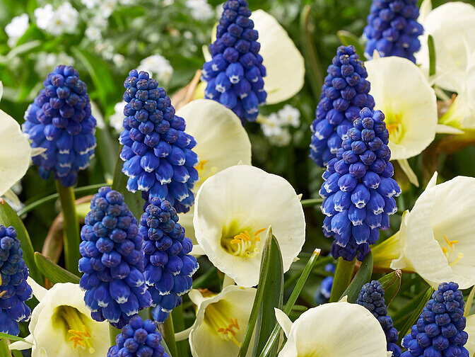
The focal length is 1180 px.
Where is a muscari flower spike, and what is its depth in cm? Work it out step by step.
Position in the image: (358, 188)
Opposite edges: (348, 259), (372, 111)
Size in the image = sqrt((372 - 348)^2 + (259 - 111)^2) = 150 px
Actual size ≈ 5.0 cm
Depth = focal length * actual size / size in the image = 1180 * 5.0 / 150 = 39.3 cm
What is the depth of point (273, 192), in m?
0.397
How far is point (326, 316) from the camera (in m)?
0.368
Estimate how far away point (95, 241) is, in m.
0.347
